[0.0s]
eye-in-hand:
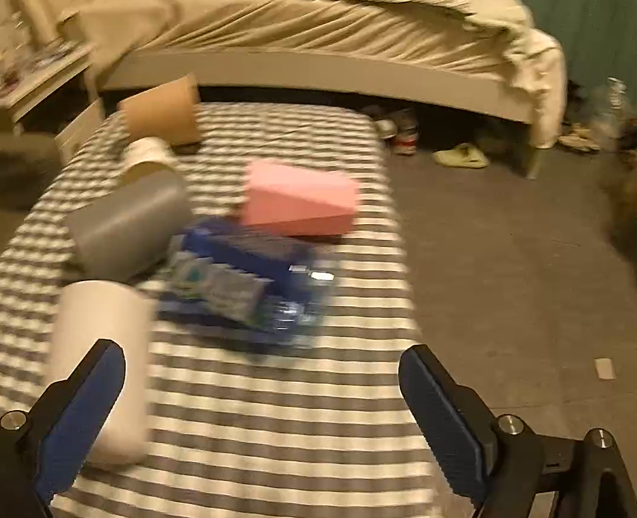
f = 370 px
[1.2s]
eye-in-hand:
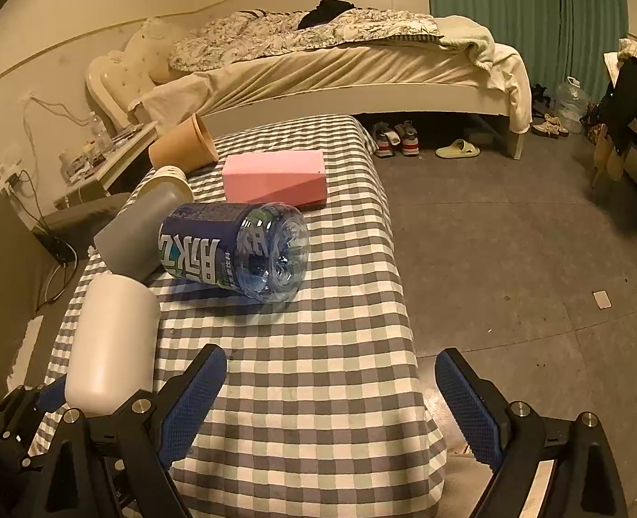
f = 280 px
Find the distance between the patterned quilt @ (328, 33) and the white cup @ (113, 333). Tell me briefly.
It's about 128.0 cm.
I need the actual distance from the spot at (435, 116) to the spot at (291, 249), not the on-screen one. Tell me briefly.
Close to 155.3 cm.
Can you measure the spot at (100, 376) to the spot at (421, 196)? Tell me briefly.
113.2 cm
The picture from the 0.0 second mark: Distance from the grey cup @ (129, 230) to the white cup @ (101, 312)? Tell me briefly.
About 8.2 cm.
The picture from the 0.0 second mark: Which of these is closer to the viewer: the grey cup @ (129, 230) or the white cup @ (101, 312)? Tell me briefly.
The white cup is closer to the camera.
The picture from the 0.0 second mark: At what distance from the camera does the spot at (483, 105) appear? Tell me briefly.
Its depth is about 118.2 cm.
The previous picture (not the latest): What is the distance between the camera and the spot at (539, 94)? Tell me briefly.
111.2 cm, roughly.
